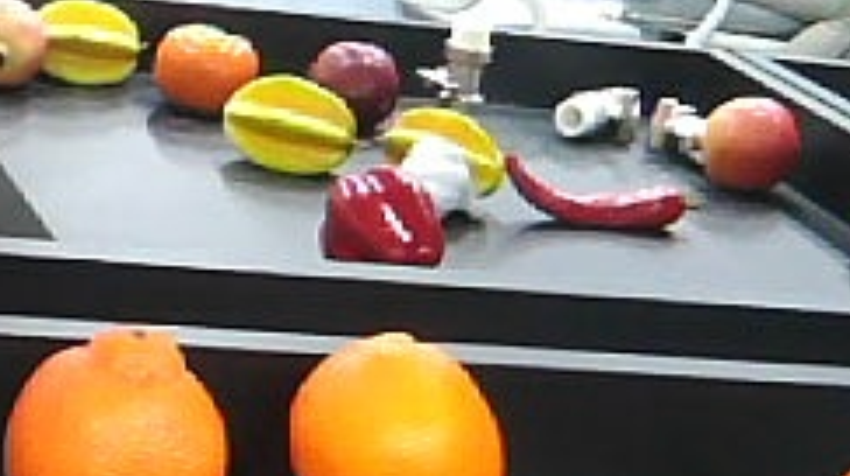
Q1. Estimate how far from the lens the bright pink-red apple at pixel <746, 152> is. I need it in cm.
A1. I'd say 142.1 cm.

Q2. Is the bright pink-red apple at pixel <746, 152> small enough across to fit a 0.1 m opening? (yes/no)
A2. Yes.

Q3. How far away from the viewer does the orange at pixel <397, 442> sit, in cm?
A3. The camera is 73.0 cm from the orange at pixel <397, 442>.

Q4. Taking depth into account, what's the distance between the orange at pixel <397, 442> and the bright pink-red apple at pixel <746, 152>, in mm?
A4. Just about 800 mm.

